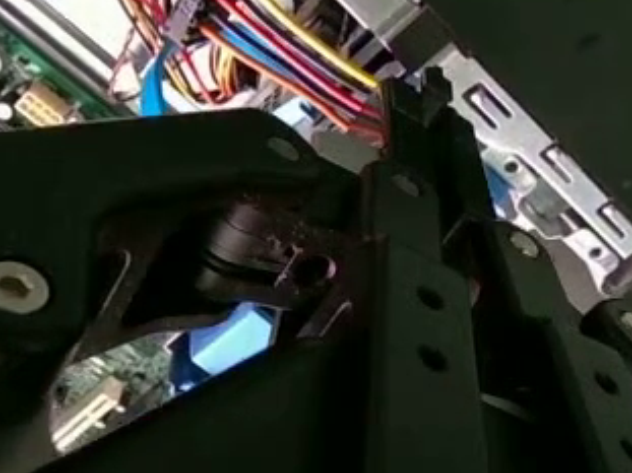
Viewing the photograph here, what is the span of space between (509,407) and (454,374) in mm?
16

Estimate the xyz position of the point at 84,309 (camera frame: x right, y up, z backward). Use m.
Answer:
(-0.021, -0.007, -0.075)

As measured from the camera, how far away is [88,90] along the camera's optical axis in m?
0.34

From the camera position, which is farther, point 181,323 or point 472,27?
point 472,27

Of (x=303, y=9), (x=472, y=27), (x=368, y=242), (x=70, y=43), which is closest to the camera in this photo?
(x=368, y=242)

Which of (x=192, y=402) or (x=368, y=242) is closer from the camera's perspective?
(x=192, y=402)

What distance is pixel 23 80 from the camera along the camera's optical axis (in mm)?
335

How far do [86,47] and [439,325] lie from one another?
0.939 ft

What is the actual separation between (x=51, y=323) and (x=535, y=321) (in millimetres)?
61

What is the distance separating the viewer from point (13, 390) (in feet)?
0.24

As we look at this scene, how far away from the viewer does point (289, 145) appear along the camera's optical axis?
4.61 inches

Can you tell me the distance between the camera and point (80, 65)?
341 millimetres

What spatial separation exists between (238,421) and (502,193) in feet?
0.45

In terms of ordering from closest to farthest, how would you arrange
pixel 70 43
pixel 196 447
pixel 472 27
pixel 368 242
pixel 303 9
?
pixel 196 447, pixel 368 242, pixel 472 27, pixel 303 9, pixel 70 43

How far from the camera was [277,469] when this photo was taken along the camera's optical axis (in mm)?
74

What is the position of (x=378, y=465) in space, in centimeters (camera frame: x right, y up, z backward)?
(0.5, -1.9, -6.8)

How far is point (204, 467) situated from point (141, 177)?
0.124ft

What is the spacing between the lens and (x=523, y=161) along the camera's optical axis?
19.2cm

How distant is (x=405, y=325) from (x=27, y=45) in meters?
0.29

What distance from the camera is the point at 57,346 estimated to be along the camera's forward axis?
72 mm

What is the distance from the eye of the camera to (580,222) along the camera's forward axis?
0.673 ft

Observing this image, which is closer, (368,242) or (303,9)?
(368,242)

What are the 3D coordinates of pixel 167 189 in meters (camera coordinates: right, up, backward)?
(-0.018, 0.006, -0.097)
